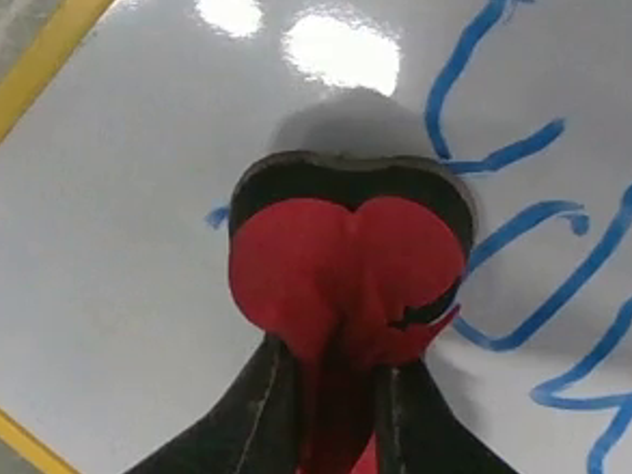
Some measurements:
estimated depth of point (482,20) - 13.3 cm.
point (128,177) / point (406,33) distance - 5.6 cm.
more distant: point (39,369) or point (406,33) - Point (39,369).
closest to lens, point (354,365) or point (18,95) - Point (354,365).
